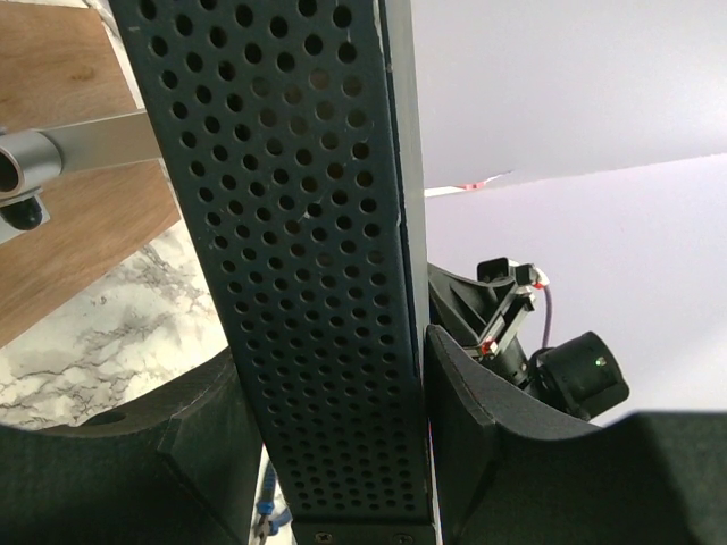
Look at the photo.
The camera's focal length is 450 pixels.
1. Say whether the surface at column 290, row 464 sits closer to the lens than the surface at column 690, row 278 does.
A) Yes B) No
A
2. Quick one: depth of the surface at column 397, row 91?
A) 12.7 inches B) 4.9 inches C) 7.9 inches D) 3.0 inches
D
3. The surface at column 476, row 35 — depth?
A) 6.3 inches B) 11.7 inches C) 21.9 inches D) 3.3 inches
C
4. Is distance camera to the surface at column 342, row 503 smaller than 7 inches?
A) No B) Yes
B
5. Any idea how far the surface at column 690, row 278 is from the surface at column 107, row 464?
A) 25.1 inches B) 36.1 inches C) 51.9 inches
B
